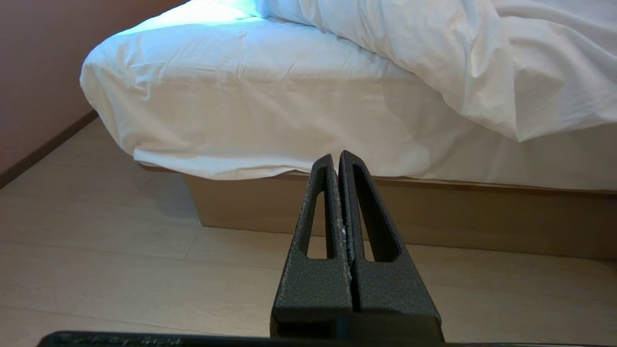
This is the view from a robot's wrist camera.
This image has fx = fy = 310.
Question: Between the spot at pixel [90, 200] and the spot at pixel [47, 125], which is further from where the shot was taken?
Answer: The spot at pixel [47, 125]

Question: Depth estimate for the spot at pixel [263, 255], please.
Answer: Approximately 924 mm

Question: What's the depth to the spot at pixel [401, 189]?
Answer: Approximately 792 mm

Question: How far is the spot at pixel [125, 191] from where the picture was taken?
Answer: Approximately 1164 mm

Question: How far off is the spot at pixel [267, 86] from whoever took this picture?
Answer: Approximately 632 mm

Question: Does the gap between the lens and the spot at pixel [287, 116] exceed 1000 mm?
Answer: No

